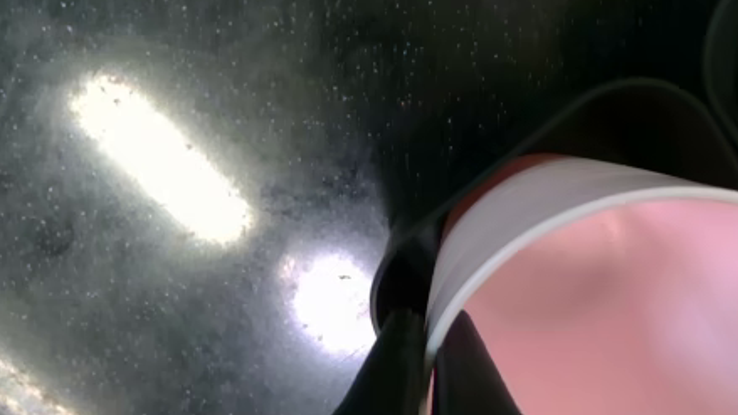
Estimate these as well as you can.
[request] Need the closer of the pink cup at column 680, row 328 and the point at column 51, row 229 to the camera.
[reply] The pink cup at column 680, row 328.
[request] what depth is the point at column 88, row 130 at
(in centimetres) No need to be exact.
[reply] 15 cm.
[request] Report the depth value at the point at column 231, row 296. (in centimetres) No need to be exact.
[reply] 17 cm.
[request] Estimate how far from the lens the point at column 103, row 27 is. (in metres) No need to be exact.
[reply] 0.15 m.
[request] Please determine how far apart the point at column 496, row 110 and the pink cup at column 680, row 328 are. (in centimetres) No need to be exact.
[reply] 8 cm.
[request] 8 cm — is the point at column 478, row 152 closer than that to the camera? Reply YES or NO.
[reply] NO.
